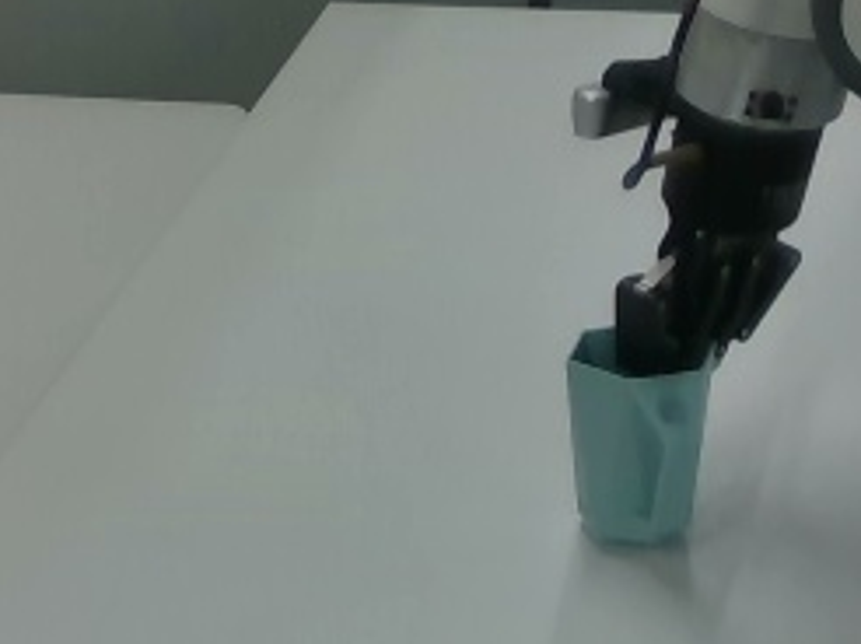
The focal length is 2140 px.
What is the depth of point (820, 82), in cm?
107.1
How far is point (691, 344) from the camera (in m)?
1.176
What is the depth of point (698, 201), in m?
1.120
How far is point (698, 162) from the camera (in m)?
1.112
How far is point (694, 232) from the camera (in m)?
1.129
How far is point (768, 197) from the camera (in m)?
1.110
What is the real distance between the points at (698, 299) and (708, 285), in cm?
1.1
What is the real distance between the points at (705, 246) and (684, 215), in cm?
2.2
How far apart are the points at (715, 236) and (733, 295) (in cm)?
4.9
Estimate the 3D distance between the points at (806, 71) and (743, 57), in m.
0.032
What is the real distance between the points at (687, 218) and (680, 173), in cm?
2.4
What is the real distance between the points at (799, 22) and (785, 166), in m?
0.080
